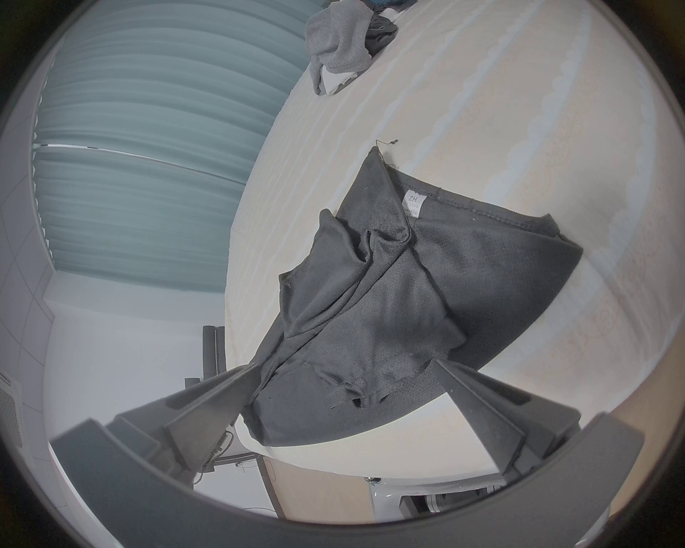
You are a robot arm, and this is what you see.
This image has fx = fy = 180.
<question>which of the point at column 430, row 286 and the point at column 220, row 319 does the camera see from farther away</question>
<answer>the point at column 220, row 319</answer>
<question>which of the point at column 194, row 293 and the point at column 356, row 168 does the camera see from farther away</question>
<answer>the point at column 194, row 293</answer>
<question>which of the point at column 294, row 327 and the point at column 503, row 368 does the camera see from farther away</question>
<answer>the point at column 294, row 327</answer>
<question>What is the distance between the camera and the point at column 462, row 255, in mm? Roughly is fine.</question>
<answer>~97 millimetres</answer>
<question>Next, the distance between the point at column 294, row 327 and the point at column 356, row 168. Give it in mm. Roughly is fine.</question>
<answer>~204 millimetres</answer>
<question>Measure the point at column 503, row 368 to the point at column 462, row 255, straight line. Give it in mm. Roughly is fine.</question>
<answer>~68 millimetres</answer>
